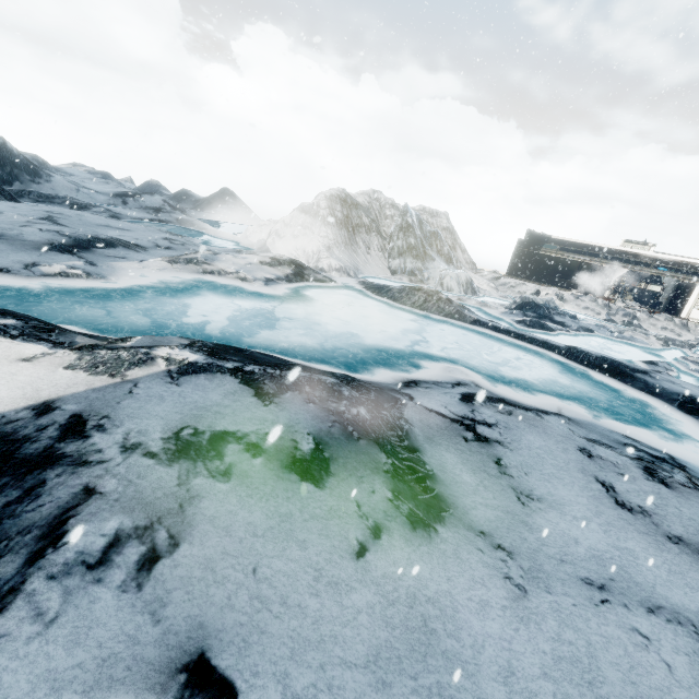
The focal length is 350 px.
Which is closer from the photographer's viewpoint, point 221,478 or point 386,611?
point 386,611

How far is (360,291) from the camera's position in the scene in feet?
58.1

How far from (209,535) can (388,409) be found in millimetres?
3296

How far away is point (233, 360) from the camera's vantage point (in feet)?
18.0

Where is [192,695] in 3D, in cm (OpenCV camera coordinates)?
(-91, 200, 202)

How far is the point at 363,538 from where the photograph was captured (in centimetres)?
333

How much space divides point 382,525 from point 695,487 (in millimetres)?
5366

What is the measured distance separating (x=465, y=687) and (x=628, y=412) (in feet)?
32.5

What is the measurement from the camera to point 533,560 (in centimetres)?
372

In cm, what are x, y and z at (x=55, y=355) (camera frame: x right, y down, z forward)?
(-404, 8, 480)

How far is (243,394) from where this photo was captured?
4660 mm

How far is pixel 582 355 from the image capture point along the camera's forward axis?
12750 millimetres

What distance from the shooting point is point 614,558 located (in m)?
3.98

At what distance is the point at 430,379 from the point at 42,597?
24.1 feet

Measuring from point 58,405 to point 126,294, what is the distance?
7.64 meters

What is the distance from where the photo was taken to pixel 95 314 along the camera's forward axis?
29.1ft

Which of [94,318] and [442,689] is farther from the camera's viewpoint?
[94,318]

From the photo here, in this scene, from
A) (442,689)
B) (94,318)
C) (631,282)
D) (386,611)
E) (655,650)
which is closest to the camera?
(442,689)

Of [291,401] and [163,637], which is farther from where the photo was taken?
[291,401]

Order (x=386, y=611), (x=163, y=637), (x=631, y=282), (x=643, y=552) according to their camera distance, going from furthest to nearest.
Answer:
(x=631, y=282), (x=643, y=552), (x=386, y=611), (x=163, y=637)

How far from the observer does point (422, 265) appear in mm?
25578

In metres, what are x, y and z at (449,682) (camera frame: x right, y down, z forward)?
(0.70, 2.33, 2.45)

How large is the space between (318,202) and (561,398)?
63.9ft
